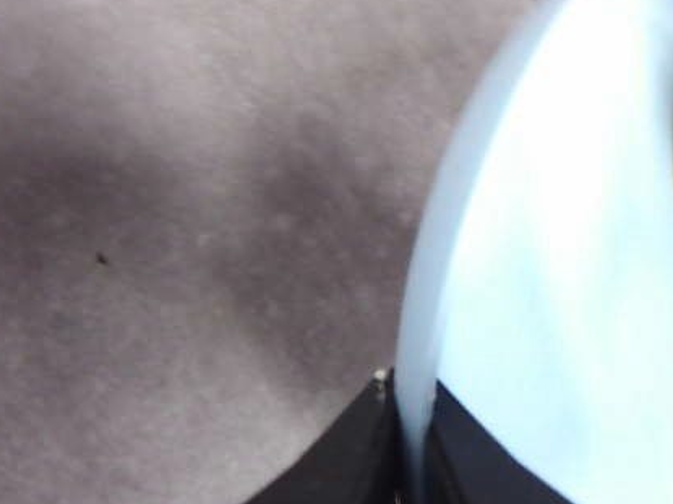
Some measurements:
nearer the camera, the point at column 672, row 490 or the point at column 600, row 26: point at column 600, row 26
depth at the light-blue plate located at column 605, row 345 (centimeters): 17
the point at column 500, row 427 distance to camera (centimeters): 15
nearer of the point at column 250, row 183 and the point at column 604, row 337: point at column 604, row 337
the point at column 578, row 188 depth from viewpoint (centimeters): 16
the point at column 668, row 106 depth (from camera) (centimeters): 18
